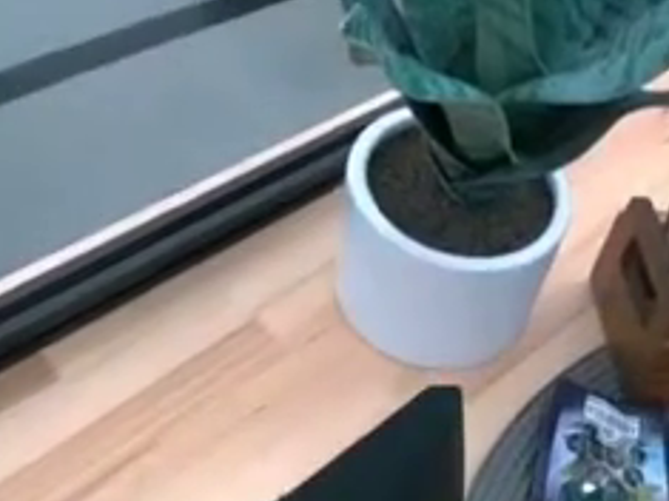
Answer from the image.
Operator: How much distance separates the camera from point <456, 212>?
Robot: About 37.7 centimetres.
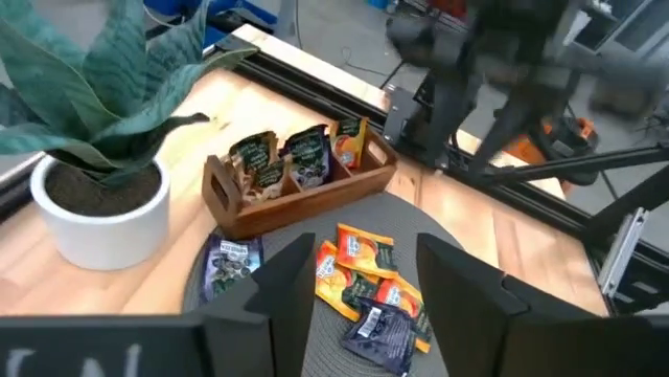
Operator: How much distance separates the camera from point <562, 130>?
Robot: About 182.4 centimetres.
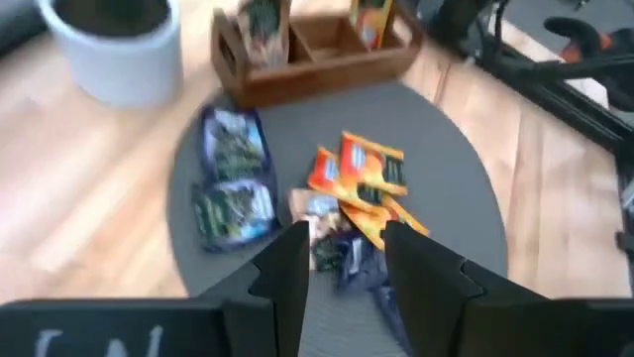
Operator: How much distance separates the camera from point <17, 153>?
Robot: About 24.9 centimetres.
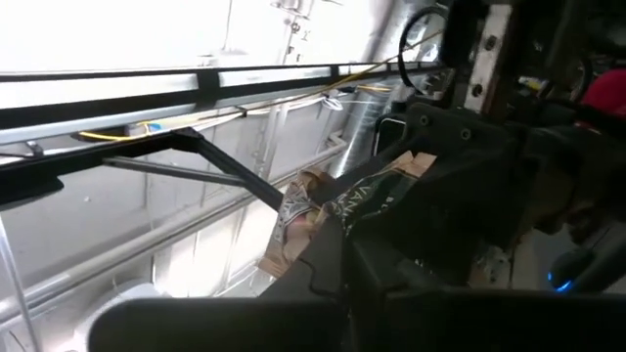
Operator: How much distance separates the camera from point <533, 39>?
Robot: About 13.8 centimetres.
